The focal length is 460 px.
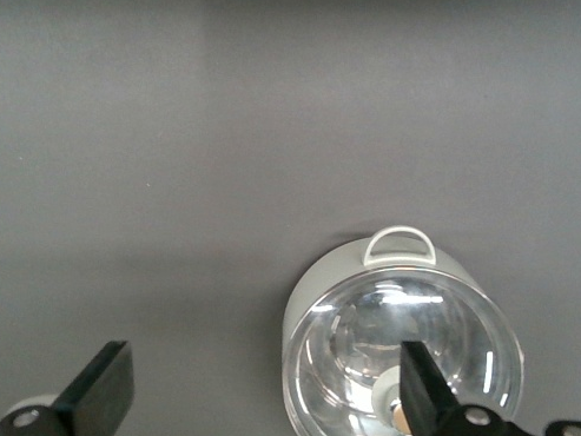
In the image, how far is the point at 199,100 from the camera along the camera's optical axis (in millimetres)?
547

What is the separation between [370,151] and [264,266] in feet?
0.64

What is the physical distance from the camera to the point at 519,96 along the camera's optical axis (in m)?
0.54

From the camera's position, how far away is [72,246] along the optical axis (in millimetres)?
584

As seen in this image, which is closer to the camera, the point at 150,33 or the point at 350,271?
the point at 350,271

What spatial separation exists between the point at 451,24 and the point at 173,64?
1.096ft

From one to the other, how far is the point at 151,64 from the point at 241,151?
15.0 centimetres

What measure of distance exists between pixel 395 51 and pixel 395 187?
16.4 cm

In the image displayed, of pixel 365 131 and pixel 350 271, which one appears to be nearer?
pixel 350 271

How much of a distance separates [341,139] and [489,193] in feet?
0.64

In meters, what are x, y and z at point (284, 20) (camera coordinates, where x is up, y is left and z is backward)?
(0.234, 0.007, -0.528)

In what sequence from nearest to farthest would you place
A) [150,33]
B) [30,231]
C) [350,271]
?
[350,271] → [150,33] → [30,231]

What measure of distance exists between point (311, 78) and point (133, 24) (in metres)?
0.22

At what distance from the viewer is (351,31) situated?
52.9 cm

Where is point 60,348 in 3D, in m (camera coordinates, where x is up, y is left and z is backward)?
(-0.173, 0.306, -0.610)

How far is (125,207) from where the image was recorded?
573 millimetres

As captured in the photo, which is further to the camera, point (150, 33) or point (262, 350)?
point (262, 350)

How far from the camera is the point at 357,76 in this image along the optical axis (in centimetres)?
53.8

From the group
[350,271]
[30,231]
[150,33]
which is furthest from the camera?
[30,231]

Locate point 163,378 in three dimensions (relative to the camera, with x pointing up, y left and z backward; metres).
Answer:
(-0.215, 0.170, -0.616)

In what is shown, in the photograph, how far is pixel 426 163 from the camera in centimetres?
55.6

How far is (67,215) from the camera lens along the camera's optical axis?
1.890ft

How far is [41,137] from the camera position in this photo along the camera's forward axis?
1.832 feet
